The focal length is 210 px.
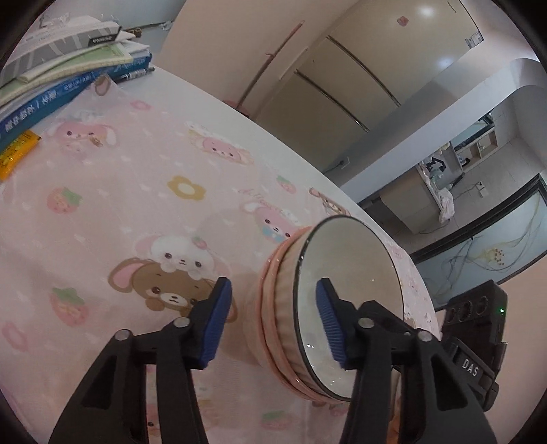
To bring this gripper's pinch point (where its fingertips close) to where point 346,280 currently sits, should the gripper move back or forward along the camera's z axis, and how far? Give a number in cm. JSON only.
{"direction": "forward", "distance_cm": 2.0}

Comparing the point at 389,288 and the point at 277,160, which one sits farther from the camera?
the point at 277,160

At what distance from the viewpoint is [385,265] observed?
0.149 metres

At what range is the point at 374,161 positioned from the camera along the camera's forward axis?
1224 millimetres

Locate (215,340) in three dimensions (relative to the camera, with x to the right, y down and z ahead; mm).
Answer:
(-24, 48, 79)

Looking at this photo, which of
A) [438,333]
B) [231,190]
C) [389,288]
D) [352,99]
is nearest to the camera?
[389,288]

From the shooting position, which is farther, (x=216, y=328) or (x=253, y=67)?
(x=253, y=67)

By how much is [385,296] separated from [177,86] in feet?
1.176

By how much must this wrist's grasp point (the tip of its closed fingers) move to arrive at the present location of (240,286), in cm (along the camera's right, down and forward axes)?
(-2.6, 1.3, 3.6)

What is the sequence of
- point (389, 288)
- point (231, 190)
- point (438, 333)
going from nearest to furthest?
point (389, 288)
point (231, 190)
point (438, 333)

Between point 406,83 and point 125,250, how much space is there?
3.960ft

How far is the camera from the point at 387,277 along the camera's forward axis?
14.8cm

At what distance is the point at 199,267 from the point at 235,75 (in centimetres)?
149.2

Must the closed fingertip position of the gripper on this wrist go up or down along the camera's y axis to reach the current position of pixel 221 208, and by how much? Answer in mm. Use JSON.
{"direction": "up", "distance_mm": 52}

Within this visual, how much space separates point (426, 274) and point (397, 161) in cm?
129.3

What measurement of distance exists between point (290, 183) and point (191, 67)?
4.922ft

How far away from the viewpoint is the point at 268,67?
0.958 metres

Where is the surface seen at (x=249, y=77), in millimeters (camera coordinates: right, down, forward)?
(-158, -1035, 1163)

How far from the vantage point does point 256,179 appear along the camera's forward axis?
0.779 feet

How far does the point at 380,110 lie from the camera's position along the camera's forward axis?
864mm

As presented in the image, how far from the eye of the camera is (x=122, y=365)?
0.047m

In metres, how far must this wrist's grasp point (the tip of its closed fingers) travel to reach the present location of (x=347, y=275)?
0.060

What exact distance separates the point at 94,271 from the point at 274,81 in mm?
1307

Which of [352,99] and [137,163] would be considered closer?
[137,163]

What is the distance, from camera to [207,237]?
0.554ft

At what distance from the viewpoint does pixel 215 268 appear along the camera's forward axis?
0.161 meters

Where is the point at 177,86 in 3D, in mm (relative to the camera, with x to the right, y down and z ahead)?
(-139, -206, 232)
